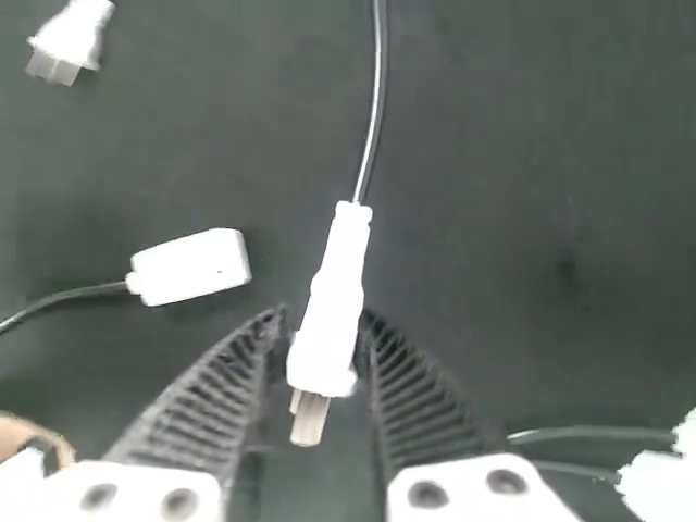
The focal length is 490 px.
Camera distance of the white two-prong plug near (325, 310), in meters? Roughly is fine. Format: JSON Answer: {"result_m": 0.12}
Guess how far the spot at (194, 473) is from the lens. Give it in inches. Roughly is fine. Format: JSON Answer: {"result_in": 3}
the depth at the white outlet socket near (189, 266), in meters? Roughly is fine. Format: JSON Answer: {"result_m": 0.24}
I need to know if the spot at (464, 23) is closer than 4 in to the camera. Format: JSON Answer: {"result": false}
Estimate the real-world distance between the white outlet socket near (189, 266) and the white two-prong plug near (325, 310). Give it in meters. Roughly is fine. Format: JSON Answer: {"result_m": 0.14}
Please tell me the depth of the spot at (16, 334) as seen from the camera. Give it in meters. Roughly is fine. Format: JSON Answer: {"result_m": 0.27}
